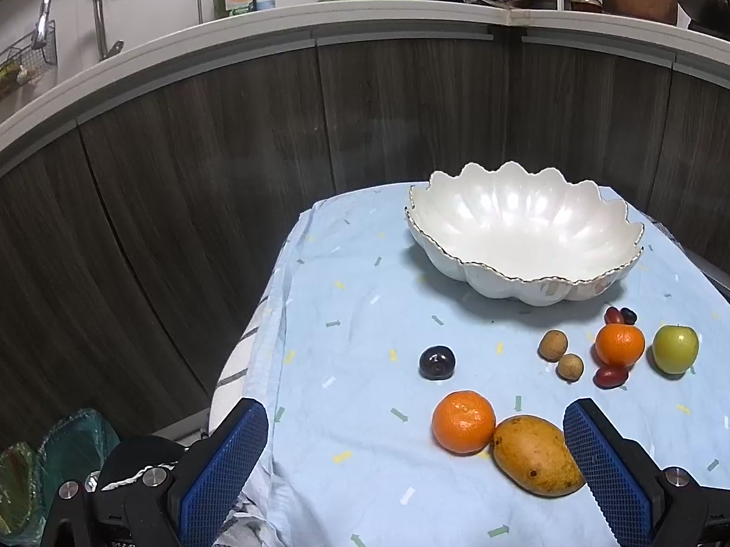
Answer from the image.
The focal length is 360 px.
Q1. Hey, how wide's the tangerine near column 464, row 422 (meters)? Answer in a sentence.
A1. The breadth of the tangerine near column 464, row 422 is about 0.04 m.

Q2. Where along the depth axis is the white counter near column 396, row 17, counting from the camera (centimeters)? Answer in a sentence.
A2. The estimated depth of the white counter near column 396, row 17 from the camera is 48 cm.

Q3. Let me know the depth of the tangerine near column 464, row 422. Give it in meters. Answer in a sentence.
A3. In camera coordinates, the tangerine near column 464, row 422 has a depth of 0.23 m.

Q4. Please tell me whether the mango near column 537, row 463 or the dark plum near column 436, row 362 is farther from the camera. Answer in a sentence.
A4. Of the mango near column 537, row 463 and the dark plum near column 436, row 362, the camera is farther from the dark plum.

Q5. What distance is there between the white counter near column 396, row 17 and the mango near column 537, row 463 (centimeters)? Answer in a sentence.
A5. A string stretched from the white counter near column 396, row 17 to the mango near column 537, row 463 would measure 66 cm.

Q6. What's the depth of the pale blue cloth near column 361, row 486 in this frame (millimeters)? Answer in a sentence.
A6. The distance between the lens and the pale blue cloth near column 361, row 486 is 223 mm.

